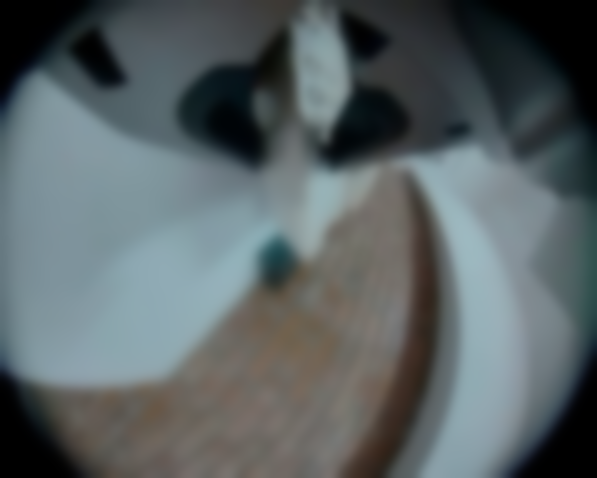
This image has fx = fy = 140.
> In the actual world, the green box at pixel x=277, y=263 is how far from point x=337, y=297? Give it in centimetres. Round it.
26
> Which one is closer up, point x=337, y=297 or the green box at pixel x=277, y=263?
green box at pixel x=277, y=263
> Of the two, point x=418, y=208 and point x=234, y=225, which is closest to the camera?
point x=234, y=225
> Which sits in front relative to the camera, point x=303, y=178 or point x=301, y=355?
point x=303, y=178
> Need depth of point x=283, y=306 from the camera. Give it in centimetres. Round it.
39
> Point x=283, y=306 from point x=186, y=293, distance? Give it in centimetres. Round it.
27
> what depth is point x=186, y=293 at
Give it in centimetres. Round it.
19
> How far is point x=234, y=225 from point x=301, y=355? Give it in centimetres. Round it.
36
